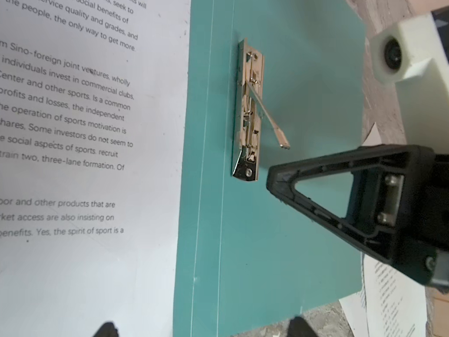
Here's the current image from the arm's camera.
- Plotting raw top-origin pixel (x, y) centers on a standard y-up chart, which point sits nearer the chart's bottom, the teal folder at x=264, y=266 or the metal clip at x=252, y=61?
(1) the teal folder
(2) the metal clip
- 2
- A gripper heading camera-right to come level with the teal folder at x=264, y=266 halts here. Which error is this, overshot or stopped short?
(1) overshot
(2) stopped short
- 2
